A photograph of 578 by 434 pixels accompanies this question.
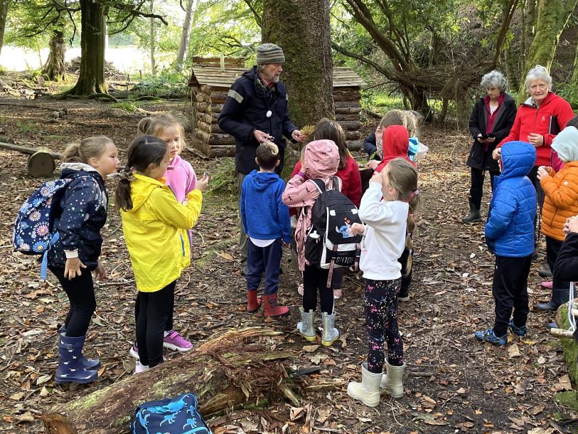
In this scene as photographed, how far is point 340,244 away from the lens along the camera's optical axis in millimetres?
4191

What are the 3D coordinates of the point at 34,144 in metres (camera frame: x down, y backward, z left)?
(-1.57, -12.45, 5.56)

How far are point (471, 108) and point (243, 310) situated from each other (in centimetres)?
1138

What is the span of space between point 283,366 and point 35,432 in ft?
5.38

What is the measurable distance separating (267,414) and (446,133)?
11837 mm

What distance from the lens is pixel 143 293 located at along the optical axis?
396cm

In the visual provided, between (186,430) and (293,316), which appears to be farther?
(293,316)

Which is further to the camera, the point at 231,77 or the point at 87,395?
the point at 231,77

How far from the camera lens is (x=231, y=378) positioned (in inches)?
144

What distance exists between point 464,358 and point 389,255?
139 centimetres

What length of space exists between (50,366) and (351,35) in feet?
50.6

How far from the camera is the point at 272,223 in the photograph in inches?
186

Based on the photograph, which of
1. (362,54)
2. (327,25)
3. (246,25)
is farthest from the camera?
(246,25)

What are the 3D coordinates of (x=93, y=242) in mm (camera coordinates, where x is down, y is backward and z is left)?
(184, -3894, 1354)

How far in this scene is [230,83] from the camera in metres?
11.9

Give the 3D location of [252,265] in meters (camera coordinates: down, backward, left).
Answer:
(0.44, -4.92, 0.32)

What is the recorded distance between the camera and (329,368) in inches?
166

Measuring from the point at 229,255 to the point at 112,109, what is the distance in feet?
45.6

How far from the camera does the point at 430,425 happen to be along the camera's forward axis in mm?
3573

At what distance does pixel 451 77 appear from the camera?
14.1 meters

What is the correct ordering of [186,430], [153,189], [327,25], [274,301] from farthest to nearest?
[327,25] → [274,301] → [153,189] → [186,430]

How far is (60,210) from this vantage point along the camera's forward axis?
386 cm

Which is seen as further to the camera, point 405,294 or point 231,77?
point 231,77
